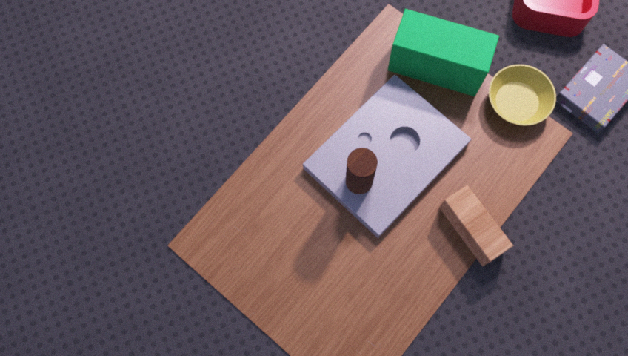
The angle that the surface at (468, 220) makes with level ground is 0°.
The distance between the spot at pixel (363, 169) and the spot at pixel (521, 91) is 8in.
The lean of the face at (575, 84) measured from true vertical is 90°.
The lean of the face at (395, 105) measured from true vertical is 90°.
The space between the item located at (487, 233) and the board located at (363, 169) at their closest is 1in.
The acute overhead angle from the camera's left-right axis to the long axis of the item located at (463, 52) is 19°.
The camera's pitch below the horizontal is 73°.
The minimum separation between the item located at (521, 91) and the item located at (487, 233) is 3in.
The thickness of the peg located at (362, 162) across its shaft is 1in.
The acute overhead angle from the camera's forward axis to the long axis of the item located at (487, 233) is 28°.
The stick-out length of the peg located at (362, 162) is 2in.
